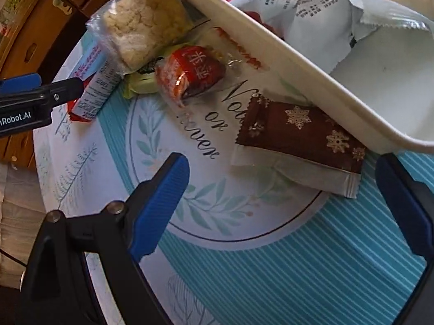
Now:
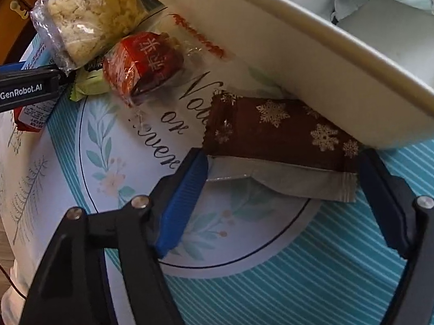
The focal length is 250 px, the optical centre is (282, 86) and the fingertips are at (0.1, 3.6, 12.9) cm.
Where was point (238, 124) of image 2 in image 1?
[269, 123]
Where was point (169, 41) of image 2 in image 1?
[213, 53]
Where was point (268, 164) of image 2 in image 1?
[289, 159]
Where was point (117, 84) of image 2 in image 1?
[169, 88]
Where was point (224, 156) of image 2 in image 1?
[254, 148]
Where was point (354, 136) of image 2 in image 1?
[363, 143]
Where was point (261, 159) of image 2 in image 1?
[284, 154]
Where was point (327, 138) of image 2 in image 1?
[340, 142]
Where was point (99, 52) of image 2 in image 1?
[151, 58]
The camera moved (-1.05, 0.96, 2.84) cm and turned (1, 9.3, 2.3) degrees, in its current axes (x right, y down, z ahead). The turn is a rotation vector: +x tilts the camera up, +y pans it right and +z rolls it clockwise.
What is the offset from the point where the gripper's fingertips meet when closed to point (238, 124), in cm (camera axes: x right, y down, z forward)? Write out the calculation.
Same point in image 1: (269, 123)
Lens distortion: too large to triangulate
Estimated depth ≈ 12.4 cm
Right of the camera = (x − centre x) × depth ÷ focal length = (238 − 282) × 12.4 ÷ 250 = -2.2 cm
Down from the camera = (y − centre y) × depth ÷ focal length = (124 − 86) × 12.4 ÷ 250 = 1.9 cm
From the fingertips = (right, down, depth) − fingertips = (-2.2, 1.9, 12.4) − (0.1, 3.6, 12.9) = (-2.3, -1.7, -0.5) cm
Is that point where the fingertips would close? maybe
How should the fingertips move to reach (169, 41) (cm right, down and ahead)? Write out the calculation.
Same point in image 1: (213, 53)
Lens distortion: too large to triangulate
Estimated depth ≈ 14.4 cm
Right of the camera ≈ -7.1 cm
Down from the camera ≈ -2.8 cm
From the fingertips = (right, down, depth) − fingertips = (-7.1, -2.8, 14.4) − (0.1, 3.6, 12.9) = (-7.2, -6.4, 1.5) cm
Is that point where the fingertips would close? no
